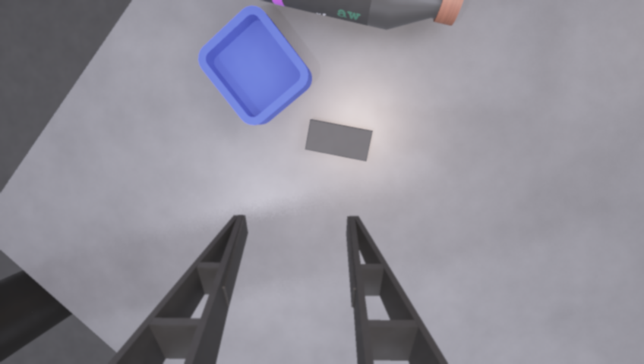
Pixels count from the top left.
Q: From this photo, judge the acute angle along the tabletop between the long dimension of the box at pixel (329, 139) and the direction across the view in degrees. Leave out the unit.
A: 10
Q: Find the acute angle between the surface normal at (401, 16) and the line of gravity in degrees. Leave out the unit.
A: 64
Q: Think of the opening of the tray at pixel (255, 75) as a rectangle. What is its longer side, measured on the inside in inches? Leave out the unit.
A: 2.5
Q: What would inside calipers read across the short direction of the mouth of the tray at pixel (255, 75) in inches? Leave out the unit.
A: 2.2
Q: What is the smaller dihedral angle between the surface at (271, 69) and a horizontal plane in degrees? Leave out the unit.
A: 0
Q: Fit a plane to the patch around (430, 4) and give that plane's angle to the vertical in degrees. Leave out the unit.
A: 45
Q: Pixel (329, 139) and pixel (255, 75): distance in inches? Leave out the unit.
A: 3.3
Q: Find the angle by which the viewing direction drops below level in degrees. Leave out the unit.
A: 78
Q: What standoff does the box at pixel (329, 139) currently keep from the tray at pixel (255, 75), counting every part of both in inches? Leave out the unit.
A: 0.8
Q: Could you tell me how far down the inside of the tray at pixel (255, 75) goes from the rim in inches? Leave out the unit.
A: 0.6
